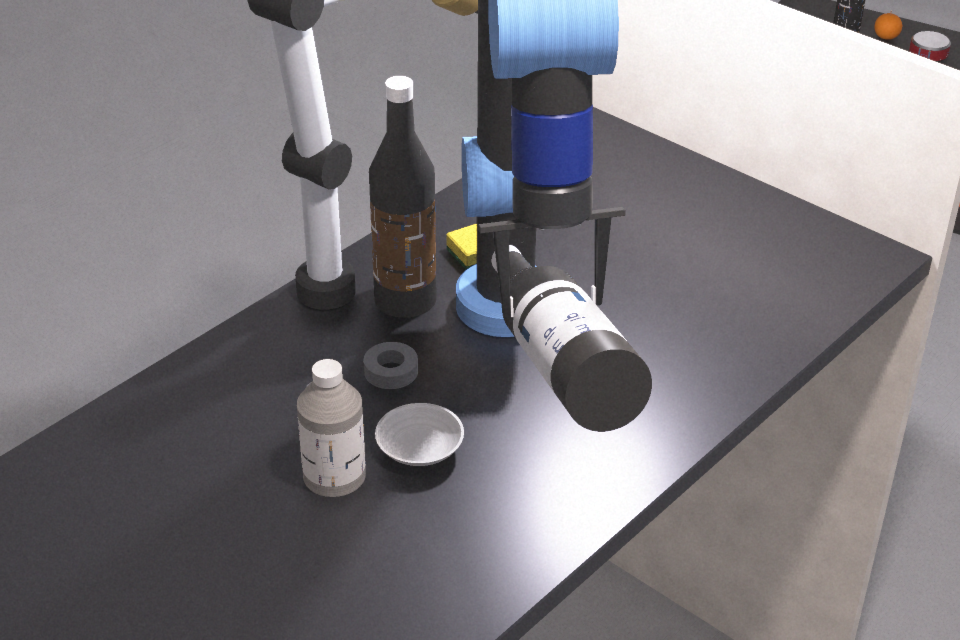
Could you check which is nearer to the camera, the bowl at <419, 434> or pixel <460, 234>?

The bowl at <419, 434>.

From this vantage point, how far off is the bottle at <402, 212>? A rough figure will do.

About 1.8 m.

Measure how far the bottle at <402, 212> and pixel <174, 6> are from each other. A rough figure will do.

About 2.9 m.

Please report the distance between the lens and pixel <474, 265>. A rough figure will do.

About 1.9 m.

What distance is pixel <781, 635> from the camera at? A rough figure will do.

About 2.5 m.

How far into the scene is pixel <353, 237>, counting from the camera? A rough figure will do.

About 3.5 m.

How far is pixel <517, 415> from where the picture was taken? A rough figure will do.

About 1.7 m.

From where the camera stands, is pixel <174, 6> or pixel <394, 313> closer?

Pixel <394, 313>.

